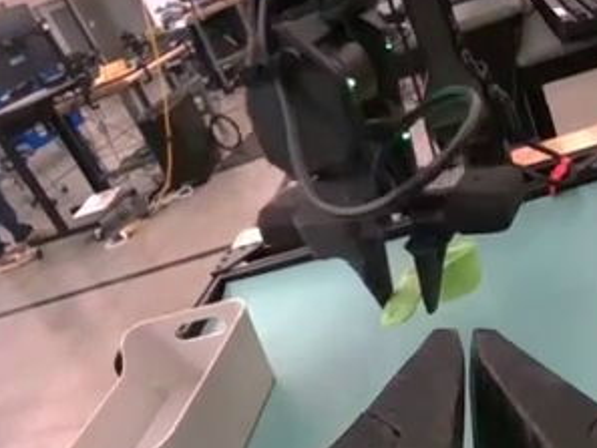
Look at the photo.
[request] Report the depth value at the point at (384, 354). I need it in mm. Number only.
[reply] 577
[request] Find the depth of the point at (539, 256). I need it in mm. Number only.
[reply] 603
[request] Report the depth value at the point at (11, 426). I need it in mm. Number only.
[reply] 3033
[request] In this image, which is closer: the point at (310, 378) or the point at (79, 213)?
[reply] point at (310, 378)
[request] Can you tell me whether the point at (282, 153) or the point at (191, 85) is closer to the camera?
[reply] point at (282, 153)
[request] how far is it the point at (282, 153) to the point at (11, 426)
I need it in mm. Number only.
[reply] 3066
[request] how far is it the point at (310, 378) to the point at (191, 85)
I need it in mm. Number only.
[reply] 4962
[request] How far apart are the point at (79, 213) and the point at (384, 354) in real space, point to point in mm? Number only.
[reply] 4984
